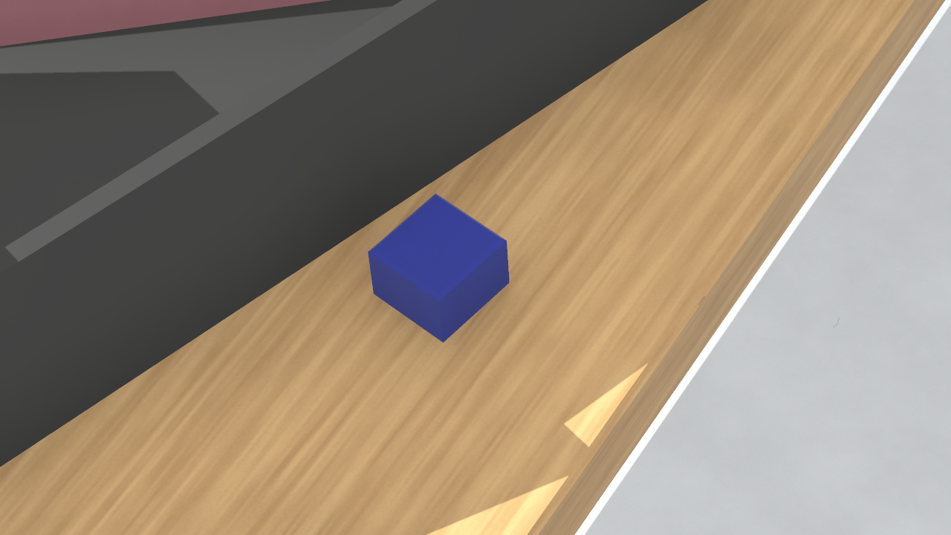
Prompt: From the camera, how far is the block @ (439, 267)? Roughly is fine.
Response: 729 mm.

Prompt: I'd like to know how much farther the spot at (624, 495) is than the spot at (172, 516) from where the camera is. Roughly is fine.
Response: 722 mm.

Prompt: depth from camera for the spot at (176, 266)
Roughly is fine.
Response: 718 mm.

Prompt: The spot at (360, 417) is how far from the camera? Roughly is fine.
Response: 724 mm.

Prompt: How far would I have to move to get from the spot at (360, 417) to the block @ (439, 267) in a straight line? Roughly is fine.
Response: 50 mm.

Prompt: distance from the spot at (624, 495) to the spot at (172, 516)? Roughly is fine.
Response: 744 mm.

